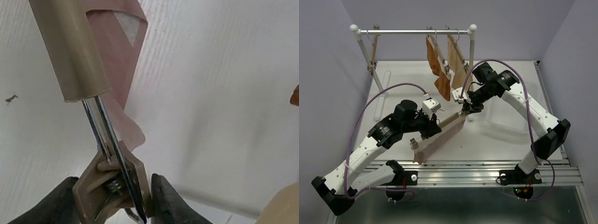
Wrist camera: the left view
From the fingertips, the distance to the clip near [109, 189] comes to 0.3 inches.
